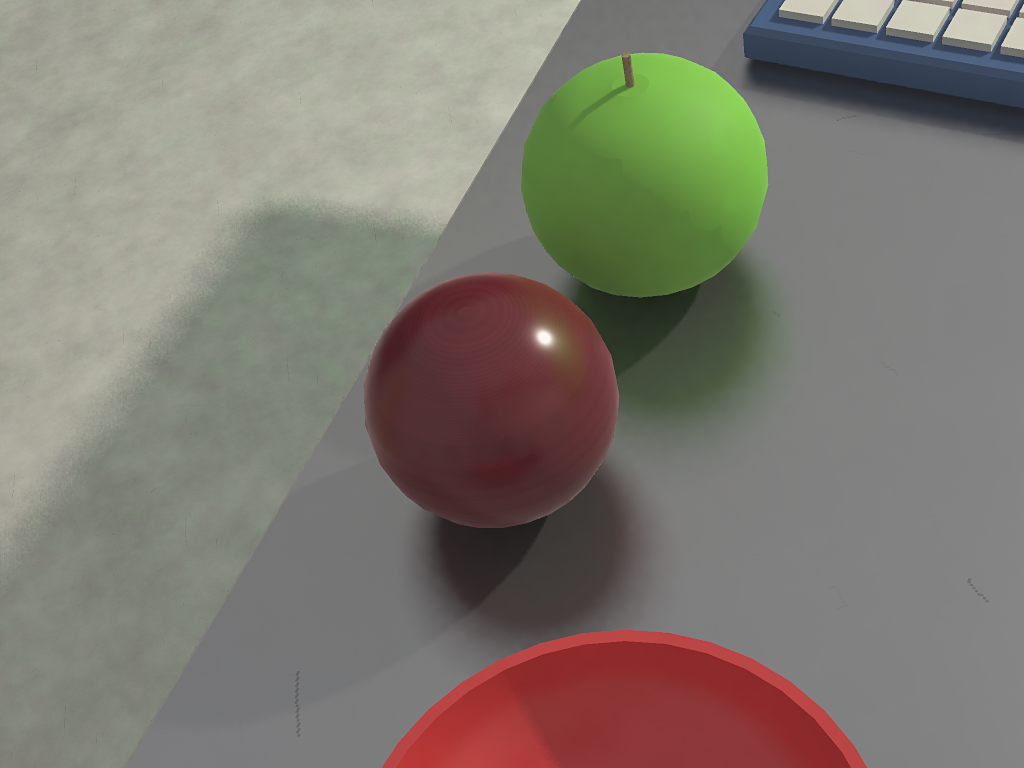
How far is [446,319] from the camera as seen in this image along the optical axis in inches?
13.92

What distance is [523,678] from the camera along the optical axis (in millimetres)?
332

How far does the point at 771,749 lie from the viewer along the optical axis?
32.0 centimetres

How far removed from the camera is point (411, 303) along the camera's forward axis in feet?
1.211

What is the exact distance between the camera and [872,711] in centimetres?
33.7

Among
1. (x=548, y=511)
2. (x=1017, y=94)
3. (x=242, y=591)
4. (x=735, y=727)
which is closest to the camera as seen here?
(x=735, y=727)

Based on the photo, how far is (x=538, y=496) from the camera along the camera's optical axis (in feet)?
1.174

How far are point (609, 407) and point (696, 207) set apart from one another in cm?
6.7

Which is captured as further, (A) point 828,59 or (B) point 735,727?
(A) point 828,59

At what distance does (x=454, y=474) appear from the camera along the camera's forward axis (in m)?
0.351

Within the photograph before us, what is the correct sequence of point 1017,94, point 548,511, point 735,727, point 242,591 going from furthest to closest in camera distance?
point 1017,94
point 242,591
point 548,511
point 735,727

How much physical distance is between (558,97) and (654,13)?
0.141m

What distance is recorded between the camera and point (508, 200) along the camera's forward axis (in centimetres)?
48.1

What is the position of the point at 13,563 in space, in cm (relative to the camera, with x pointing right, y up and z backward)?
(-45.0, -16.2, -130.3)

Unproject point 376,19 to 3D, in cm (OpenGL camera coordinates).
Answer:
(-16.7, 45.0, -178.2)

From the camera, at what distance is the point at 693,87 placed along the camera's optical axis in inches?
15.78

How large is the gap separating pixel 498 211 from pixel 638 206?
3.71 inches

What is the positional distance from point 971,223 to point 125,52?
157.8 centimetres

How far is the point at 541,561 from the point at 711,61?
216 mm

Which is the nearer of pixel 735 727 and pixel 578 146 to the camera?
pixel 735 727

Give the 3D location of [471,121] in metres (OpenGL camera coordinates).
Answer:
(-0.045, 0.293, -1.612)

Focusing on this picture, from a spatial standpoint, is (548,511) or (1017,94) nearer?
(548,511)

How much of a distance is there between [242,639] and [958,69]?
0.286m
